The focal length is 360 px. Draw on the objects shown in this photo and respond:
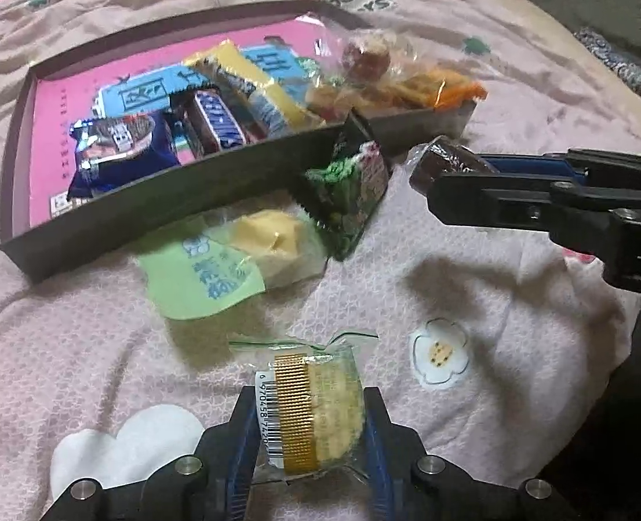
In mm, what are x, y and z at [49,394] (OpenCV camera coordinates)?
(-112, 51, 109)

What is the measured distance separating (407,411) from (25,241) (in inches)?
7.23

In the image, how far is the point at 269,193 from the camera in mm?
188

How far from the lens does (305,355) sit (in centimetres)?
10.3

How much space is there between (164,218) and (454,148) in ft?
0.439

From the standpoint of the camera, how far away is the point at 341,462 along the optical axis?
0.305 ft

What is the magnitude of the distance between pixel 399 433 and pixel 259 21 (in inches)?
14.64

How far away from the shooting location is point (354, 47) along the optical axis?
0.629 ft

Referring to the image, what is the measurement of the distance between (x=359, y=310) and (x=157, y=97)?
0.682 ft

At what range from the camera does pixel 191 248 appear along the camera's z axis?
0.532ft

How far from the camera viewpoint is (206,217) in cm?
17.2

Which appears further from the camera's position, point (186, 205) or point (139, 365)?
point (186, 205)

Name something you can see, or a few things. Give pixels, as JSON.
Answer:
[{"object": "clear-wrapped yellow cracker pack", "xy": [316, 410]}]

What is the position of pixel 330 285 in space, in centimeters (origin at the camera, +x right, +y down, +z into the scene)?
(0.5, 1.2, 16.3)

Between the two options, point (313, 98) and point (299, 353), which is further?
point (313, 98)

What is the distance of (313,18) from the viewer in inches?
12.37

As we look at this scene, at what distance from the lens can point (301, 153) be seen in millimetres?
180

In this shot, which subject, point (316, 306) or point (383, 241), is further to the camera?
point (383, 241)
